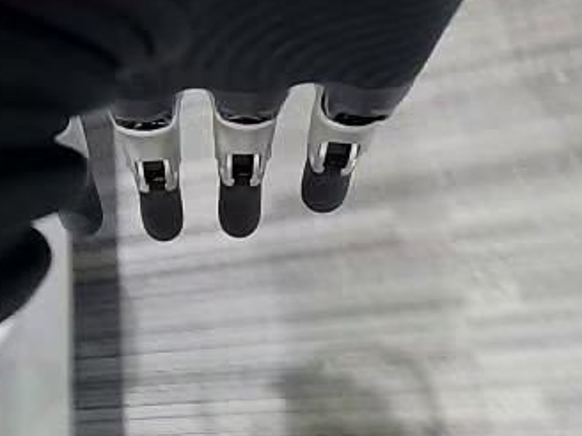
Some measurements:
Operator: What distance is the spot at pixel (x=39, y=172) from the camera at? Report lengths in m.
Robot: About 0.061 m.
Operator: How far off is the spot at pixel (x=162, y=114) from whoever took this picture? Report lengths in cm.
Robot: The camera is 11.8 cm from the spot at pixel (x=162, y=114).
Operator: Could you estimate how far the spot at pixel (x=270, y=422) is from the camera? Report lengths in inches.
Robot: It's roughly 25.0 in from the lens.
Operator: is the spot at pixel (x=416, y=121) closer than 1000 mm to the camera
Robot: yes
